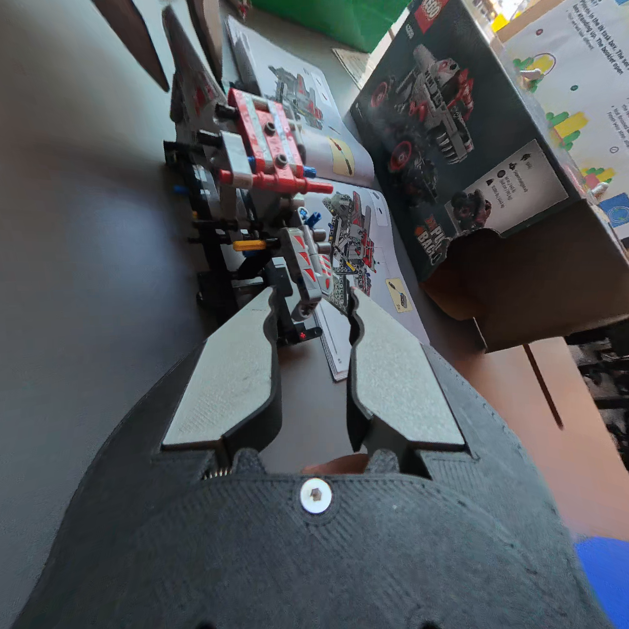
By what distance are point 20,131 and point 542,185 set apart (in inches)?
13.62

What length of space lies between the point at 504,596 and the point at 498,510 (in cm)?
1.5

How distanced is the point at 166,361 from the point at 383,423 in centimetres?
12.7

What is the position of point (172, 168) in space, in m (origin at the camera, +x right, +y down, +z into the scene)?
(-0.102, -0.104, 0.189)

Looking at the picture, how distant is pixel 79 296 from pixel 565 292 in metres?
0.373

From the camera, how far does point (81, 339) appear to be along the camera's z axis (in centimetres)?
13.1

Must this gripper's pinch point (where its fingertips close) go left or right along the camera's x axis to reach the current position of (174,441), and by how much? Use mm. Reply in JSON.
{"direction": "left", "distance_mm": 33}

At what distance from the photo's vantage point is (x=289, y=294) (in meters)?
0.158

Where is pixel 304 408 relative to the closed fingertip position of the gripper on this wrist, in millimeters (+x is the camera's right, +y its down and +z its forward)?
(-7, 77, 25)

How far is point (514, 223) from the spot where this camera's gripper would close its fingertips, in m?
0.190

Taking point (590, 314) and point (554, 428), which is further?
point (554, 428)

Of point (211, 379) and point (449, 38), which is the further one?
point (449, 38)

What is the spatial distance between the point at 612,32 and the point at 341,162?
33.0 centimetres

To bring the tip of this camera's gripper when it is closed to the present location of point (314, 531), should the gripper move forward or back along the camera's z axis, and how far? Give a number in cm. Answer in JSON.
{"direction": "back", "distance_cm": 10.7}

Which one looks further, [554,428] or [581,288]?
[554,428]

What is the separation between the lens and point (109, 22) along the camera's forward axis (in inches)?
5.13

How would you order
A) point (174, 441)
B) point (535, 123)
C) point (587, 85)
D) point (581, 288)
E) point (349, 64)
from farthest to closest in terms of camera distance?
point (349, 64), point (587, 85), point (581, 288), point (535, 123), point (174, 441)

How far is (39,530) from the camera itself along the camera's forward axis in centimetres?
10.4

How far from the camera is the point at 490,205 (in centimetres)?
23.3

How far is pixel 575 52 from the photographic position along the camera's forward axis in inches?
11.81

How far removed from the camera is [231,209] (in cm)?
13.9

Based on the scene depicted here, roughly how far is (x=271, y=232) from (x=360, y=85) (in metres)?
0.408

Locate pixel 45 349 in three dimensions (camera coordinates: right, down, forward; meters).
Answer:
(-0.126, 0.016, 0.123)

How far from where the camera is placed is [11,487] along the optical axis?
0.343 ft

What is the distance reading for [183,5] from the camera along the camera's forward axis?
0.258 m

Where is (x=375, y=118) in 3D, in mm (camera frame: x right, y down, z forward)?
(75, -240, 322)

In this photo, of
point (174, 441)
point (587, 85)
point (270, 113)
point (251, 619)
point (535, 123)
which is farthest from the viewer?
point (587, 85)
